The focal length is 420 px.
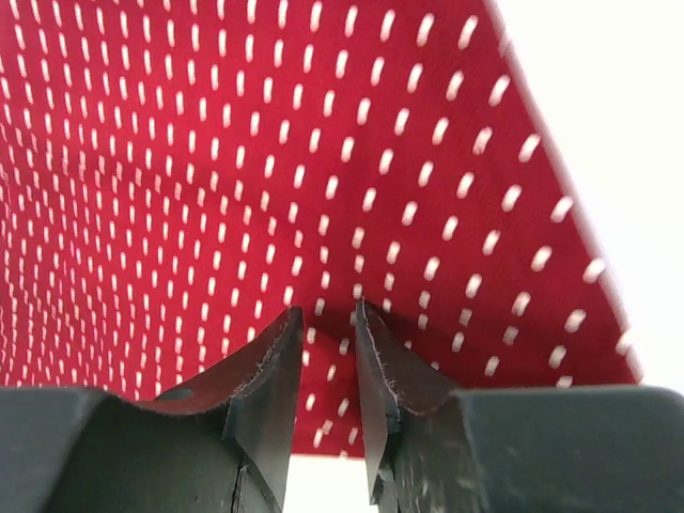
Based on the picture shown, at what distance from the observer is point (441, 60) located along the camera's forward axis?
4.42 inches

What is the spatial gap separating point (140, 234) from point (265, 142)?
0.075 meters

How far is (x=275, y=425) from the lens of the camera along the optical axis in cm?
9.5

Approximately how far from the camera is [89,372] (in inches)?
8.34

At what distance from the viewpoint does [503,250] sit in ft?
0.384

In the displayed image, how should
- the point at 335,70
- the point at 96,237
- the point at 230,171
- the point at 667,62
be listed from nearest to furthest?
the point at 667,62
the point at 335,70
the point at 230,171
the point at 96,237

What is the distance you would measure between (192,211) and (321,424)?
97 mm

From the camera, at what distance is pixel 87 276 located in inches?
7.72

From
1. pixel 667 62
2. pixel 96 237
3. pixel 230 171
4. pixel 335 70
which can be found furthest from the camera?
pixel 96 237

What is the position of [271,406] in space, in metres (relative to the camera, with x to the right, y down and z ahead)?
(-0.015, 0.031, 0.090)

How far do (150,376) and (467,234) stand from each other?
0.159 metres

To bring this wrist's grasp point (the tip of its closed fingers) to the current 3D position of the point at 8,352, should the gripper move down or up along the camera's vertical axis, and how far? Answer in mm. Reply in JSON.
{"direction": "down", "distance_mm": 32}

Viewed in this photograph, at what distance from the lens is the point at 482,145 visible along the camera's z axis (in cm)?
11.3

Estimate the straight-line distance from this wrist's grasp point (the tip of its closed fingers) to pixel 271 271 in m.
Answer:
0.026

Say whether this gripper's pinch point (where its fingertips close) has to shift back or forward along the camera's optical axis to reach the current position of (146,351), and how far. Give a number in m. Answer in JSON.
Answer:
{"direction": "forward", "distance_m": 0.044}

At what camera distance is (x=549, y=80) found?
3.98 inches

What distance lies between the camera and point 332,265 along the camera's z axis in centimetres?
14.3

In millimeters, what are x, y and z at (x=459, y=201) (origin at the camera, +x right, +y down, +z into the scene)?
(32, -16, 119)

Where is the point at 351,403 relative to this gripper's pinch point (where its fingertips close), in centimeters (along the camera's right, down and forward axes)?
(0.8, 3.4, 0.7)

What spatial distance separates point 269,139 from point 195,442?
11.2 centimetres

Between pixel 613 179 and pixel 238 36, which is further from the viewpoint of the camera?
pixel 238 36

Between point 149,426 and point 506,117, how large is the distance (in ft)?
0.346

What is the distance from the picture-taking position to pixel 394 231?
0.427 ft

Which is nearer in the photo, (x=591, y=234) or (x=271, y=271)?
(x=591, y=234)

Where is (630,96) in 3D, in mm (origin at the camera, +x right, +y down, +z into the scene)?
(64, -37, 94)
